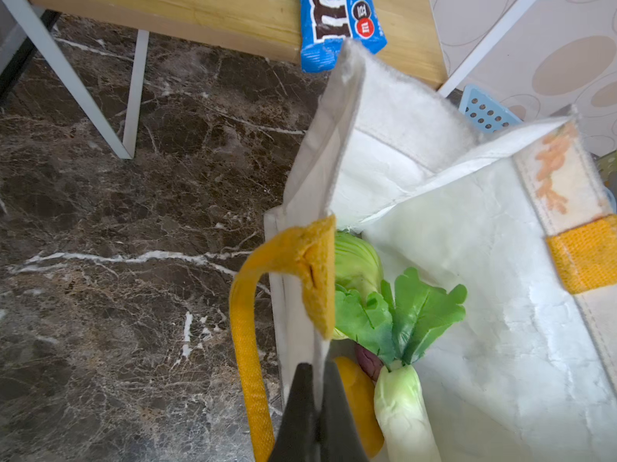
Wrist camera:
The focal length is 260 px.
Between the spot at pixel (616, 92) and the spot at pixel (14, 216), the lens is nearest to the spot at pixel (14, 216).
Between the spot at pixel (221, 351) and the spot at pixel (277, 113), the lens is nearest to the spot at pixel (221, 351).
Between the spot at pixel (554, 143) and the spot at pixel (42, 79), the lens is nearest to the spot at pixel (554, 143).
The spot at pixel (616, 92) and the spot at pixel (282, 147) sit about 626 mm from each other.
